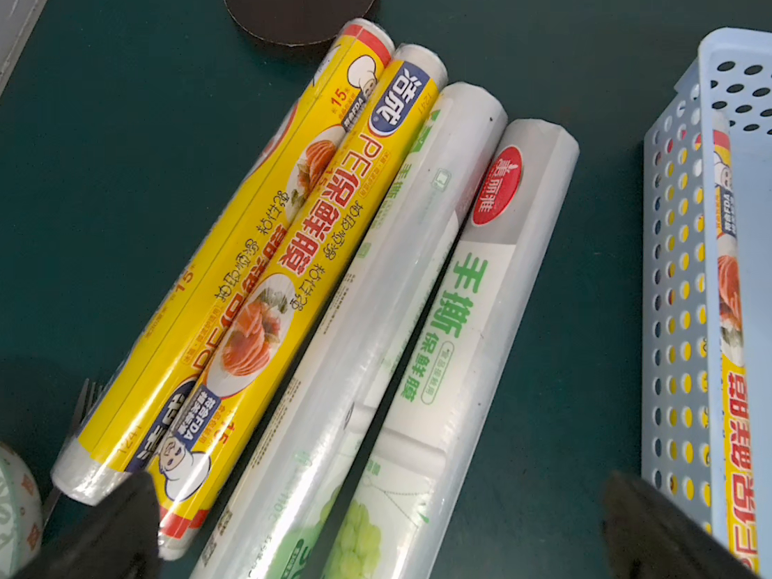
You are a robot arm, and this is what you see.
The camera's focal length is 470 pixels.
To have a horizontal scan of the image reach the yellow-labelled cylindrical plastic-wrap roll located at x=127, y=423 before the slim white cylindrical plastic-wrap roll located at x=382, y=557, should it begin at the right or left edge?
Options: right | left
left
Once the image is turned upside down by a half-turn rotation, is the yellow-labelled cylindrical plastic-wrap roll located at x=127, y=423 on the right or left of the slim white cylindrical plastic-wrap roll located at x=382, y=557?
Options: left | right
right
